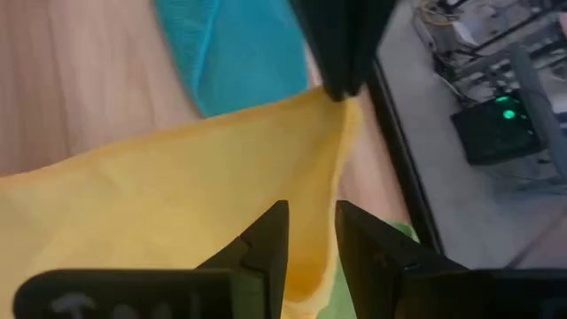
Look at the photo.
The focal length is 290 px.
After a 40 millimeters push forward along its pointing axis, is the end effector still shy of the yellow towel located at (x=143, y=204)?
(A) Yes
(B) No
A

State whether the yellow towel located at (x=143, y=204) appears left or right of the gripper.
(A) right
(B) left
B

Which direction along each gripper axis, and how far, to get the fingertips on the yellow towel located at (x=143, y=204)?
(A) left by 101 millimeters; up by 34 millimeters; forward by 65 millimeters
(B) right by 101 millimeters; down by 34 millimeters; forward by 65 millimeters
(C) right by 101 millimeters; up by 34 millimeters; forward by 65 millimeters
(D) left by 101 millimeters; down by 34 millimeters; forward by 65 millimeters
D

